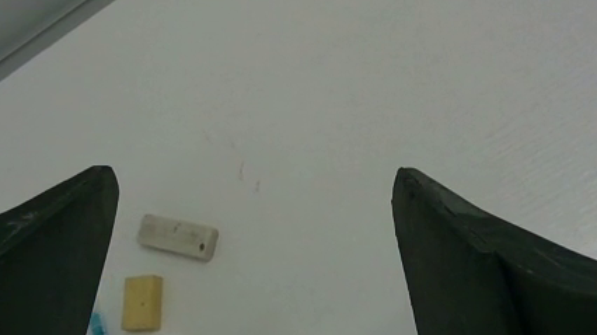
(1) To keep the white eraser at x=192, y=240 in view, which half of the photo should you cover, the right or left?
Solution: right
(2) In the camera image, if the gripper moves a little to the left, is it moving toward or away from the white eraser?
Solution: toward
